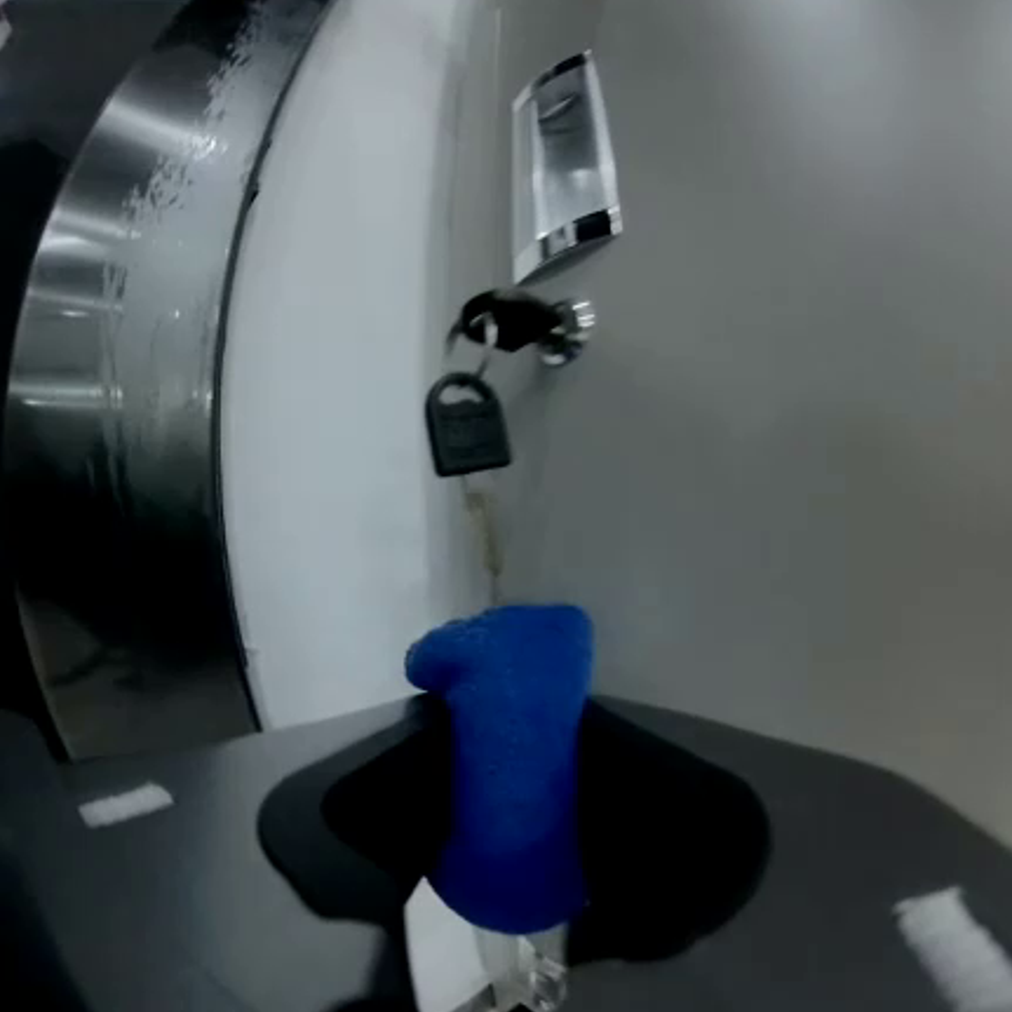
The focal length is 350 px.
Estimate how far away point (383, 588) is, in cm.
16.8
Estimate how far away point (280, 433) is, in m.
0.14
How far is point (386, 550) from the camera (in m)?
0.17
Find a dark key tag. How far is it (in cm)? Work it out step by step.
Position in the image: (466, 428)
Edges: (428, 430), (504, 414)
Size in the image = √((504 − 428)² + (430 − 414)²) = 78 px
Real size ≈ 1.9 cm
Depth = focal length × real size ÷ size in the image = 350 × 1.9 ÷ 78 = 8.5 cm
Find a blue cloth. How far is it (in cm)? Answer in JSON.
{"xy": [503, 752], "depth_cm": 7.3}
